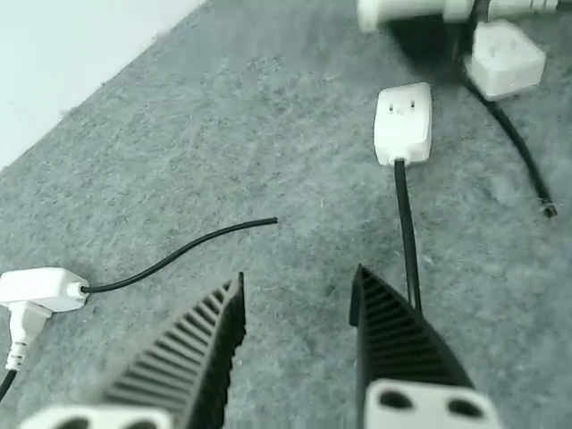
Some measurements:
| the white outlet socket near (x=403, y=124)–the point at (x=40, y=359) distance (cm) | 26.1 |
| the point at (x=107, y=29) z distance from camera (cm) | 39.5 |
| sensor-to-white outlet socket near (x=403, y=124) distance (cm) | 22.5 |
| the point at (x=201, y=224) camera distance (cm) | 26.5 |
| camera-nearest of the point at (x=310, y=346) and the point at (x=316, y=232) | point at (x=310, y=346) |
